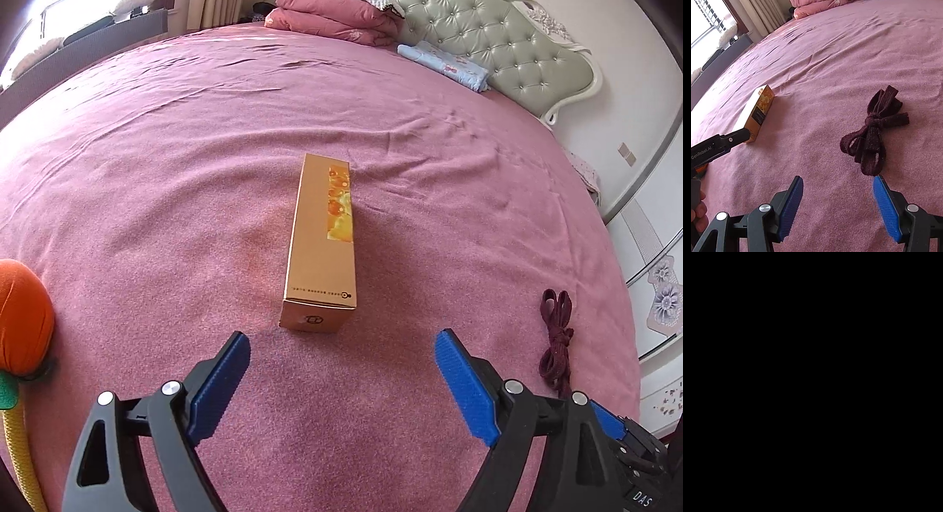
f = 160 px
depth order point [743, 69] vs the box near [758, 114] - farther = point [743, 69]
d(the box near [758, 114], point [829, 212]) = 23 cm
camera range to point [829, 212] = 14 cm
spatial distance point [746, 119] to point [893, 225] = 27 cm
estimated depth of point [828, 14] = 87 cm
